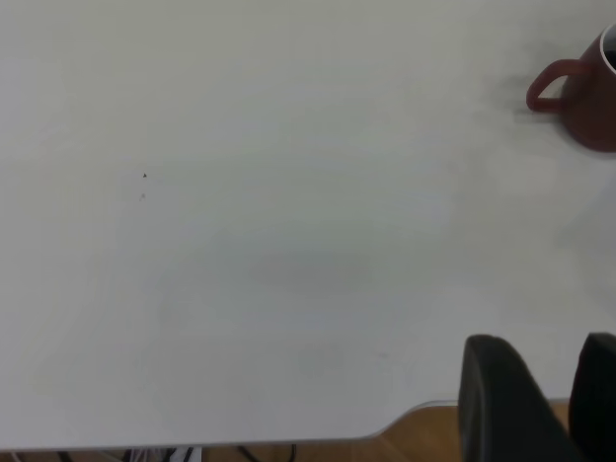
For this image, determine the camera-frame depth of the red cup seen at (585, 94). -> It's 51.4 centimetres away.
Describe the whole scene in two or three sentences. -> A pale, mostly empty tabletop fills the view, with a dark reddish-brown mug partly visible at the upper right edge. Black gripper fingers reach in from the lower right corner. Beyond the table's edge at the bottom, there is a brownish floor and what look like some dark cables.
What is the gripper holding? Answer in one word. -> Nothing
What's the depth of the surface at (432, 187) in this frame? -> Around 53.1 centimetres.
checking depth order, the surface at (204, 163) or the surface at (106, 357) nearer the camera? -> The surface at (106, 357) is closer.
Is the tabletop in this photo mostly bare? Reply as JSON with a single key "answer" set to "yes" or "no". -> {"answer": "yes"}
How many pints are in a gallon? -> Eight pints
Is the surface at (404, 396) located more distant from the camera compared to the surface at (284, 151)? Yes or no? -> no
